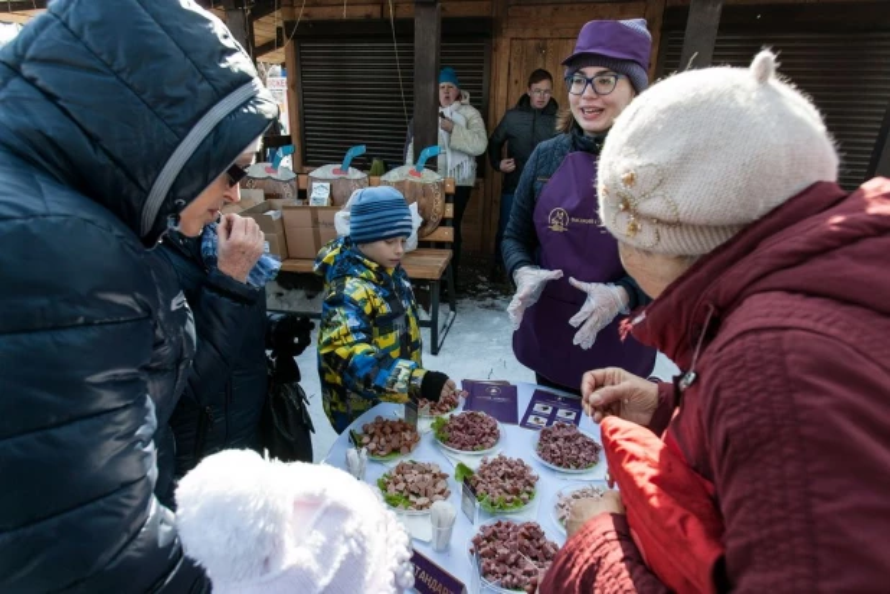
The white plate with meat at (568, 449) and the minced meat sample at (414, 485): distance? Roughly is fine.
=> 0.4 metres
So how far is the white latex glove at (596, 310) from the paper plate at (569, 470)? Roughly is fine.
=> 0.4 metres
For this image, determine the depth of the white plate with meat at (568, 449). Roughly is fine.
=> 1.3 metres
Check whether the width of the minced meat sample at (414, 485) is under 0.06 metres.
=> No
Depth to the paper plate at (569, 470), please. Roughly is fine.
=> 1.3 metres
